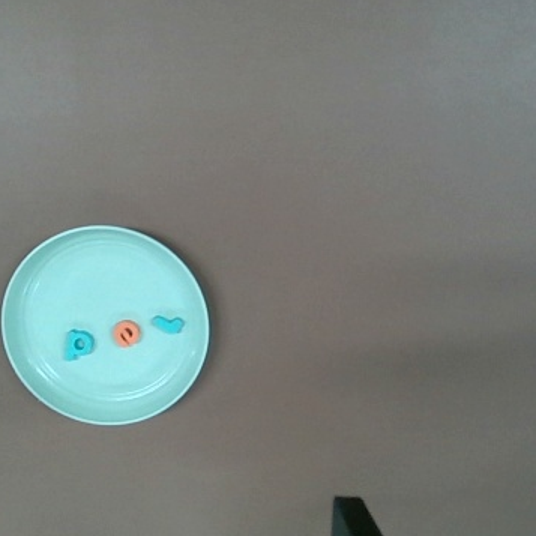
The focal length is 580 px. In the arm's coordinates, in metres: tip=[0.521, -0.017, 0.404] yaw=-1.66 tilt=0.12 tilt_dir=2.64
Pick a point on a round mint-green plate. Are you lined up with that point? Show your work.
Round mint-green plate: pixel (89, 280)
Going straight down, the gripper lands at: (209, 265)
Offset right in the image ≈ -0.115 m
Offset up in the image ≈ -0.012 m
Image right, in the arm's axes = (cos(yaw), sin(yaw)) = (cos(-1.66), sin(-1.66)) = (-0.089, -0.996)
Image up, in the arm's axes = (-sin(yaw), cos(yaw)) = (0.996, -0.089)
Move = offset right × image right + offset up × image up = -0.115 × (-0.089, -0.996) + (-0.012) × (0.996, -0.089) = (-0.002, 0.116) m
Goal = tip + move = (0.521, -0.017) + (-0.002, 0.116) = (0.519, 0.099) m
Distance to move = √((-0.002)² + 0.116²) = 0.116 m
Lined up (within 0.02 m)? 0.116 ≥ 0.02, so no
